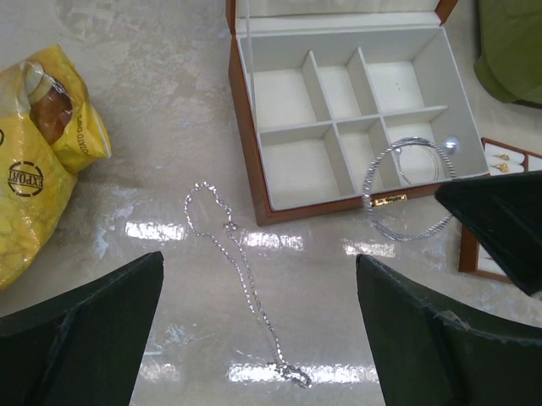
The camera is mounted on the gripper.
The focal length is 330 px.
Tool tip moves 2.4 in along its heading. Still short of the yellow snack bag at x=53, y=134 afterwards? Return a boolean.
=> true
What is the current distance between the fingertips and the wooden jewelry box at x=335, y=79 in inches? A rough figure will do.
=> 11 in
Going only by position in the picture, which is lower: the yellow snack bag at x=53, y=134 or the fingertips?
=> the fingertips
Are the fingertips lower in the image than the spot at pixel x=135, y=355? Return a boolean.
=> false
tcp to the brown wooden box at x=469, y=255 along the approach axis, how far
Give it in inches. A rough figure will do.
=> 4 in
